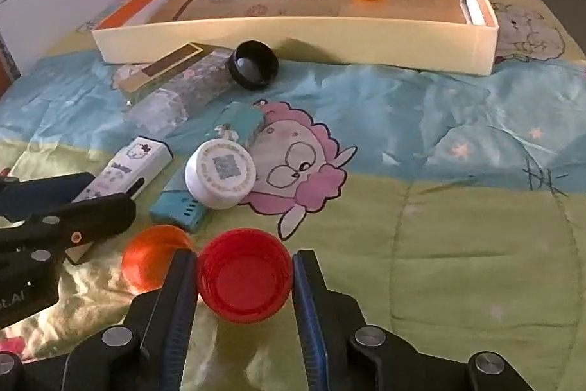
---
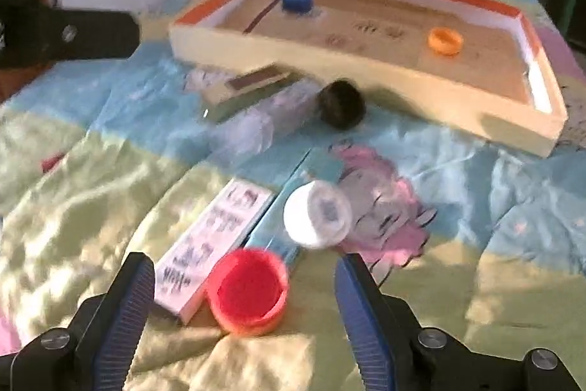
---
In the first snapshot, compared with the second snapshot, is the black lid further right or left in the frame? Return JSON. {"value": "left"}
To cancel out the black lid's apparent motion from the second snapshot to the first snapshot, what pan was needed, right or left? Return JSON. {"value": "left"}
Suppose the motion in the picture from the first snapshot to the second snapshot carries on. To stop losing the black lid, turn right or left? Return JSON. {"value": "right"}
